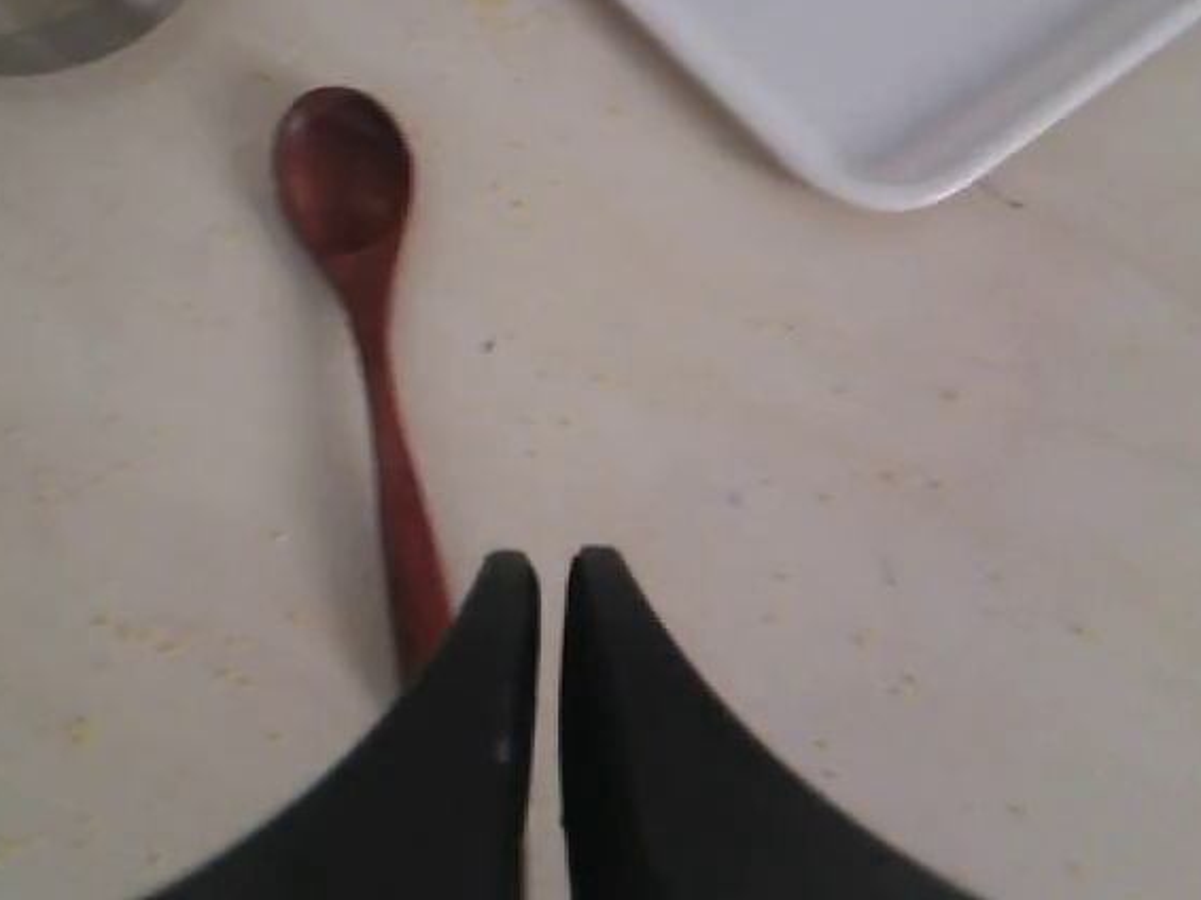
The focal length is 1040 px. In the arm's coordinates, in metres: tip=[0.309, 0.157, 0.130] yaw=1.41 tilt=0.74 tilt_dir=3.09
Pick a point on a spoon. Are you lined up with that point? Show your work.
Spoon: pixel (363, 287)
Going straight down, the gripper lands at: (602, 696)
Gap right in the picture ≈ -0.065 m
Gap up in the picture ≈ 0.106 m
Picture right, in the arm's axes = (cos(yaw), sin(yaw)) = (cos(1.41), sin(1.41)) = (0.160, 0.987)
Picture up, in the arm's axes = (-sin(yaw), cos(yaw)) = (-0.987, 0.160)
Move = gap right · picture right + gap up · picture up = -0.065 · (0.160, 0.987) + 0.106 · (-0.987, 0.160) = (-0.115, -0.047) m
Target = tip + move = (0.309, 0.157) + (-0.115, -0.047) = (0.194, 0.110) m
Length of the move = √((-0.115)² + (-0.047)²) = 0.124 m
Lined up (within 0.02 m)? 0.124 ≥ 0.02, so no
